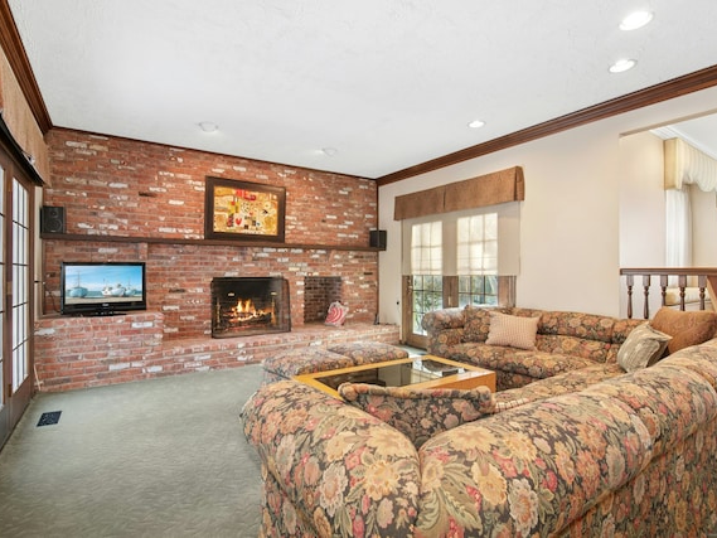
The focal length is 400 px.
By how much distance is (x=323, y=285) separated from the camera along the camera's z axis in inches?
254

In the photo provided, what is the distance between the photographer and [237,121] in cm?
401

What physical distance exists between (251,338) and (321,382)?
8.35ft

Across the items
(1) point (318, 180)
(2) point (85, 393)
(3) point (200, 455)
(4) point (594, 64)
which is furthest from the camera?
(1) point (318, 180)

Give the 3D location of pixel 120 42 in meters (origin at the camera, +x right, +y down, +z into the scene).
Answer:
(-1.60, -1.52, 2.60)

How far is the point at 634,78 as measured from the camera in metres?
3.19

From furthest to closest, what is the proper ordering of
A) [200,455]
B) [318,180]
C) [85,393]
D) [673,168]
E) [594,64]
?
[318,180] → [673,168] → [85,393] → [594,64] → [200,455]

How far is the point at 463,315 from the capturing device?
439 centimetres

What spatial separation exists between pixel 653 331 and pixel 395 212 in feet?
12.6

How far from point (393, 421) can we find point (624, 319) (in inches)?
124

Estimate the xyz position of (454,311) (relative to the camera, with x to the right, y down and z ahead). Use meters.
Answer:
(1.05, 0.47, 4.42)

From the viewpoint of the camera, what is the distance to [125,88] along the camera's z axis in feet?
10.8

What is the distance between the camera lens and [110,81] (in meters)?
3.15

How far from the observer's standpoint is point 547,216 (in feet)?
13.9

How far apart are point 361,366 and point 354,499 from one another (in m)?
2.33

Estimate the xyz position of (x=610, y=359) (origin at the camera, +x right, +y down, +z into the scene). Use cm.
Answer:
(206, 74, 331)

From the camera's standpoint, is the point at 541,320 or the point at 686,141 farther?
the point at 686,141

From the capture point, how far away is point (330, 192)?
612 cm

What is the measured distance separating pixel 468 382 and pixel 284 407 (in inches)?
72.0

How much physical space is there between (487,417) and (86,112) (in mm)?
4436

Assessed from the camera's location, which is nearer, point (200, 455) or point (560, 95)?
point (200, 455)

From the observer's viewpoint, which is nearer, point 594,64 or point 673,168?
point 594,64

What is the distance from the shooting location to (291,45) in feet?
8.74
